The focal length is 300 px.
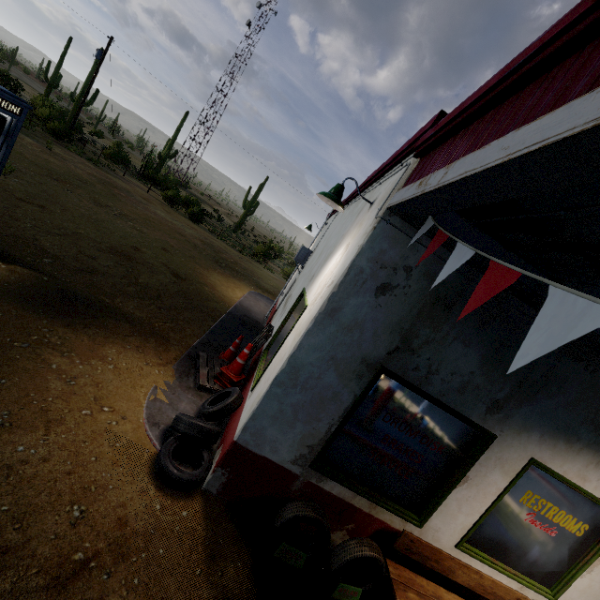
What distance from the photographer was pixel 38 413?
3.42 meters

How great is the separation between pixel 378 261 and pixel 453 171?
144cm

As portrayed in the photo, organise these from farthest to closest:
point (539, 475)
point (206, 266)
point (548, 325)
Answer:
point (206, 266) → point (539, 475) → point (548, 325)

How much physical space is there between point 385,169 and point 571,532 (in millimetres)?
5635

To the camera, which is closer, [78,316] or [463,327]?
[463,327]

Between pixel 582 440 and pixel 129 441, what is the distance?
5660 millimetres

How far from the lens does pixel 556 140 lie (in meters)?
1.09

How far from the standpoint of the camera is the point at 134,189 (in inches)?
941

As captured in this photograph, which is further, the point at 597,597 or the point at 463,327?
the point at 597,597

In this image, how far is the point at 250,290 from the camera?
15.1 metres

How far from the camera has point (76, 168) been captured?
57.4 feet

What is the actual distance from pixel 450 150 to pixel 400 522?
14.3ft

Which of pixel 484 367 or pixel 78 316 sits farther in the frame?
pixel 78 316

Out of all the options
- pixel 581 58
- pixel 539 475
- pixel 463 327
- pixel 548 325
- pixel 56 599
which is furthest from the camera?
pixel 539 475

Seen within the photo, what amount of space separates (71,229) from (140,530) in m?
8.90

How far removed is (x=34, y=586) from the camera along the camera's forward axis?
88.0 inches

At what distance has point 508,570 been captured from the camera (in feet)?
13.4

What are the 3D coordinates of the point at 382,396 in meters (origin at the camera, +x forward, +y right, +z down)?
(3.64, 1.01, 1.17)

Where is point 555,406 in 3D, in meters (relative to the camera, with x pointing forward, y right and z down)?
(3.63, 3.09, 1.29)

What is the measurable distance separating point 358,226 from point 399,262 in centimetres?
110

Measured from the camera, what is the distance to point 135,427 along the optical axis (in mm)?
4031

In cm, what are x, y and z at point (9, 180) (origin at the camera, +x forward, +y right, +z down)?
(937, -906, -373)

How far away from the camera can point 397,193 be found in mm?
3029
